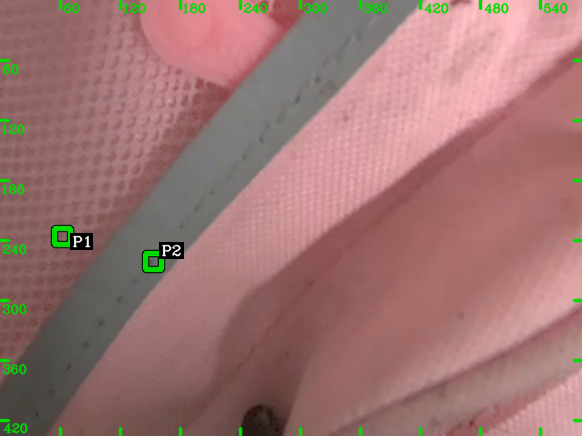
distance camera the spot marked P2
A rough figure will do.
The estimated depth of the spot marked P2 from the camera is 9 cm.
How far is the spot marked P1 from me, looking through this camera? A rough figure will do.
The estimated depth of the spot marked P1 from the camera is 9 cm.
